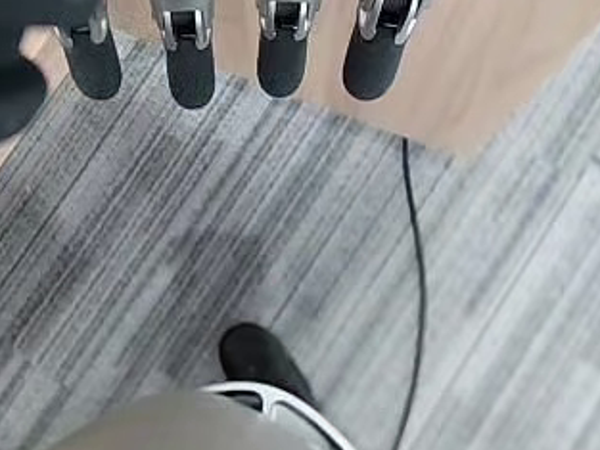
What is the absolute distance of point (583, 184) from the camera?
0.67 metres

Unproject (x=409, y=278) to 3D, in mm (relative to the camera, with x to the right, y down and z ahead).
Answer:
(104, 53, 642)

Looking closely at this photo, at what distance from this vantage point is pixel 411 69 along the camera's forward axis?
50.2cm

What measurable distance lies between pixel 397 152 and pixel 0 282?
0.44 meters

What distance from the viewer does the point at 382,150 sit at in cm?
66.0

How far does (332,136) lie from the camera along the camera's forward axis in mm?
659

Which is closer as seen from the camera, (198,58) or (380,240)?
(198,58)

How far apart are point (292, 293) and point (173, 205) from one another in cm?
15.4

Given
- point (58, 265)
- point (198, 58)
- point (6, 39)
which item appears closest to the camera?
point (6, 39)

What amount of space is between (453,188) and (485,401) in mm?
208

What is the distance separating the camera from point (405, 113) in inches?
22.64

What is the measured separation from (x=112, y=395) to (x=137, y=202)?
0.20 metres

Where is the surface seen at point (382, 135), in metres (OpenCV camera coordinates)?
(0.082, -0.094, 0.662)

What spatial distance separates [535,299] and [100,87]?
567 millimetres

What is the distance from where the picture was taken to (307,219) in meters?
0.64

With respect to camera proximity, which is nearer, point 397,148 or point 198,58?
point 198,58

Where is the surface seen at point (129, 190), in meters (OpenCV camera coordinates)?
(-0.182, -0.038, 0.631)

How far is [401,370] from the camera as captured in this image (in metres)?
0.63

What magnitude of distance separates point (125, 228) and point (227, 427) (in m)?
0.51

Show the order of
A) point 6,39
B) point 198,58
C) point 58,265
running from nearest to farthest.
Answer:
point 6,39, point 198,58, point 58,265

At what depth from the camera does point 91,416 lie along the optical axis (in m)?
0.59

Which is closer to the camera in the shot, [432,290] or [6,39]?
[6,39]

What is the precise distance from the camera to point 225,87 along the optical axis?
656 millimetres
